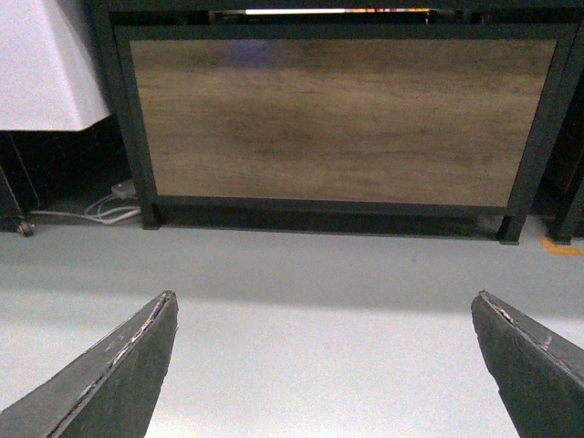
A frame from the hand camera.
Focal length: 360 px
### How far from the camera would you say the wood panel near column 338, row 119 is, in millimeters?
That's 889 millimeters.

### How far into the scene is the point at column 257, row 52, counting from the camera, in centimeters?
Estimated at 82.6 centimeters.

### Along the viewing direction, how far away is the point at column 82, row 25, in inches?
Somewhere near 33.4 inches.

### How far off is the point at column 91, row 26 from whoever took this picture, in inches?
Maybe 34.3 inches.

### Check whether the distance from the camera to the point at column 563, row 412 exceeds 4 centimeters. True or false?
True.

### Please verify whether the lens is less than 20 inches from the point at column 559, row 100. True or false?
False.

